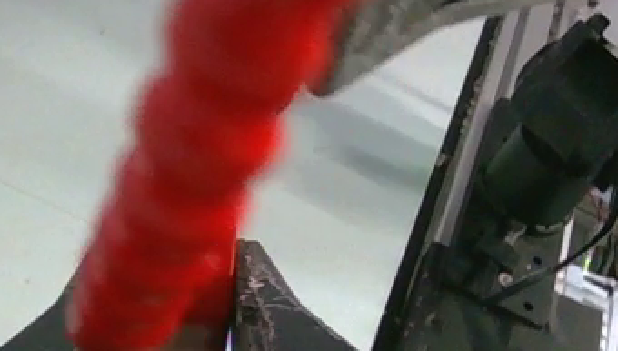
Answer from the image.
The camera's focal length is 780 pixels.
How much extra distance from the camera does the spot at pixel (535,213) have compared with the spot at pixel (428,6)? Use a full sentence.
With the spot at pixel (428,6) set to zero depth, the spot at pixel (535,213) sits at 439 millimeters.

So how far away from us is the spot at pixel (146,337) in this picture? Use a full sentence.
The spot at pixel (146,337) is at a depth of 88 millimeters.

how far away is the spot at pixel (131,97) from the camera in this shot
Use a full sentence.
From the lens, the spot at pixel (131,97) is about 543 millimeters away.

